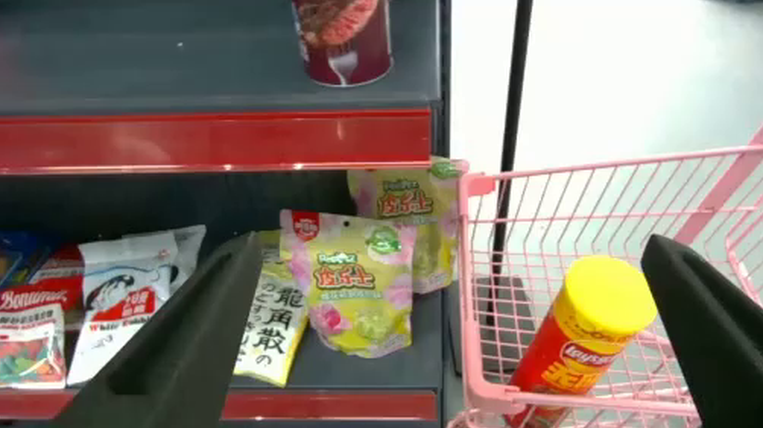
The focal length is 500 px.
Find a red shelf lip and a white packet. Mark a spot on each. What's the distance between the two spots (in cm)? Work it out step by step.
Red shelf lip: at (338, 138), depth: about 35.2 cm
White packet: at (128, 261), depth: about 75.6 cm
Offset across the image: about 38.4 cm
Depth offset = 75.6 - 35.2 = 40.4 cm
Straight-line distance = sqrt(offset across the image^2 + depth offset^2) = sqrt(38.4^2 + 40.4^2) = 55.7 cm
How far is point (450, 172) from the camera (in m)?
0.673
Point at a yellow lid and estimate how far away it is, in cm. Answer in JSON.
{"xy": [607, 290], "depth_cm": 37.3}
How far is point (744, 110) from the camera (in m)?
2.088
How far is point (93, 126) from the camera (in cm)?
35.6
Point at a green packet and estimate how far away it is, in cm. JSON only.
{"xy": [408, 196], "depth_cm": 69.1}
